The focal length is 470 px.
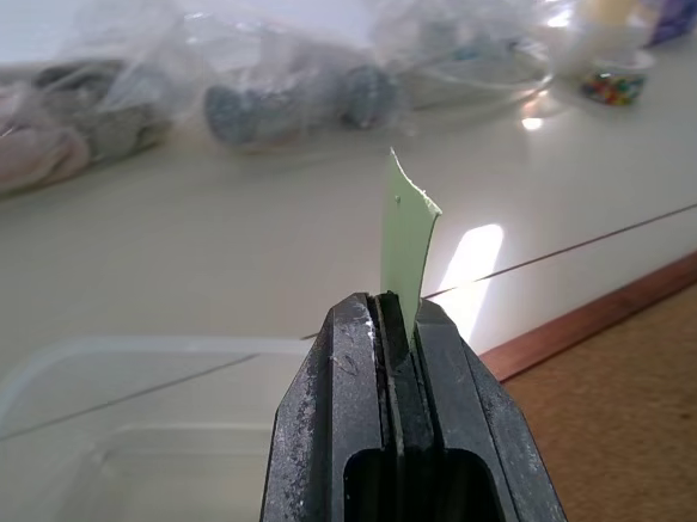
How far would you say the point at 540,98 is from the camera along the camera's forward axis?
1.695 feet

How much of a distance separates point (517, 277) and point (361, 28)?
0.31 meters

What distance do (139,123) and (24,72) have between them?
9.6cm

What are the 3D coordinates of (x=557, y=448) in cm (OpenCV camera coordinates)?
(9.7, 8.8, 21.7)

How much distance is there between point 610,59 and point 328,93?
1.009 feet

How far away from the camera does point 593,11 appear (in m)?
0.51

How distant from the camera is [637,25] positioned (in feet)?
1.66

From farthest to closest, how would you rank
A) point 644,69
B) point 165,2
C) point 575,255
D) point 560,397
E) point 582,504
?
point 644,69
point 165,2
point 575,255
point 560,397
point 582,504

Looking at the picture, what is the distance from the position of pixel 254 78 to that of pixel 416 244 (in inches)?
14.63

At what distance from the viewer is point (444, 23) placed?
18.02 inches

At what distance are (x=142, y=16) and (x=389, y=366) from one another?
1.416 feet

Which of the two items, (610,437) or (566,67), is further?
(566,67)

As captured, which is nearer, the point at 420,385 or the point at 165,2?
the point at 420,385

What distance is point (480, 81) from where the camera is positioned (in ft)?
1.59

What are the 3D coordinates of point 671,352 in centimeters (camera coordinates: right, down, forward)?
(17.5, 5.0, 25.5)

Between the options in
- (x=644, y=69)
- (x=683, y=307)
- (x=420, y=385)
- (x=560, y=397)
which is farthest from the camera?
(x=644, y=69)

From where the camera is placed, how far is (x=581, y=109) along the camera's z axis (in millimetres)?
502

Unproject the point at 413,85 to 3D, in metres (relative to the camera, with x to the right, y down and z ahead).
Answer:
(0.064, -0.174, 0.470)

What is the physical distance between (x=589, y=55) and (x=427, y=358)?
1.819ft

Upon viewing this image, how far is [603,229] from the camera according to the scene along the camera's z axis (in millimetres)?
352

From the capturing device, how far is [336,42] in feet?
1.43

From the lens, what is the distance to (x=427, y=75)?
465 millimetres

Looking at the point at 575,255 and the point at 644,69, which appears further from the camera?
the point at 644,69
